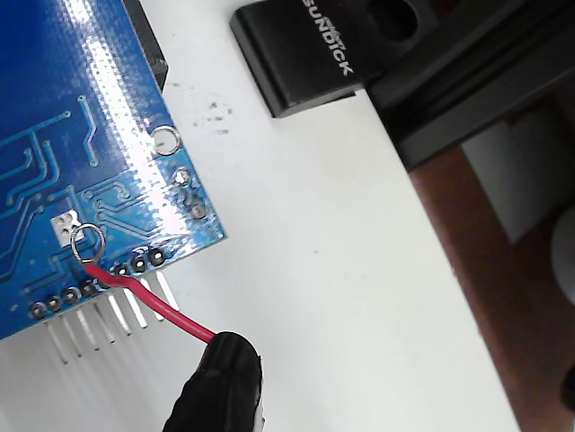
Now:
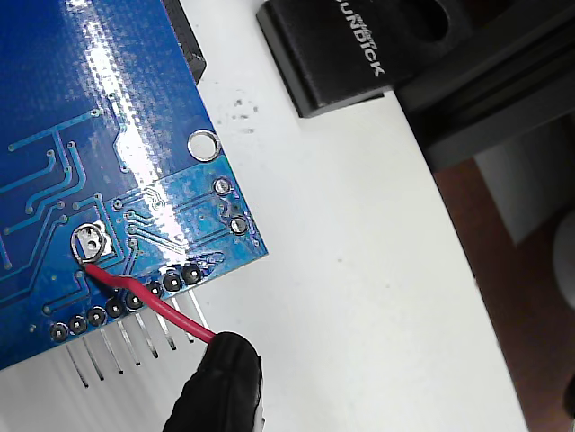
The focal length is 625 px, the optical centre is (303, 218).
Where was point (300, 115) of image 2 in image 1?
[273, 115]
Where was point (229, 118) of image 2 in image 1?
[204, 120]
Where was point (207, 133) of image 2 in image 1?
[168, 129]
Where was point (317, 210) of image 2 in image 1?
[291, 204]
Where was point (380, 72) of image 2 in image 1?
[348, 71]
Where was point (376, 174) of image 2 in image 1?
[349, 169]
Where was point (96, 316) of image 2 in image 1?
[70, 295]
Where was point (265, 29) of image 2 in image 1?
[238, 35]
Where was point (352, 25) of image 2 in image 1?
[321, 28]
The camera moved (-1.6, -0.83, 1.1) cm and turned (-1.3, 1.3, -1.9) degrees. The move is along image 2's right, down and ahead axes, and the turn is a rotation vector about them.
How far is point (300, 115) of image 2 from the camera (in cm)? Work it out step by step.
Same point in image 1: (273, 115)
Lens distortion: small
Without the rotation = (273, 115) rotated by (1.3, -1.3, 1.9) degrees = (262, 99)
Shift in x = 262 − 300 = -38 px
Pixels from centre = 262 − 303 = -41 px
Depth = (focal length × move right − pixels from centre × move ahead) ÷ shift = (625 × (-1.6) − (-41) × 1.1) ÷ (-38) = (-1000 − (-45.1)) ÷ (-38) = -954.9 ÷ (-38) = 25.1 cm
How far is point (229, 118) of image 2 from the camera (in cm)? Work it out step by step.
Same point in image 1: (204, 120)
Lens distortion: small
Without the rotation = (204, 120) rotated by (1.3, -1.3, 1.9) degrees = (193, 102)
Shift in x = 193 − 229 = -36 px
Pixels from centre = 193 − 303 = -110 px
Depth = (focal length × move right − pixels from centre × move ahead) ÷ shift = (625 × (-1.6) − (-110) × 1.1) ÷ (-36) = (-1000 − (-121)) ÷ (-36) = -879 ÷ (-36) = 24.4 cm
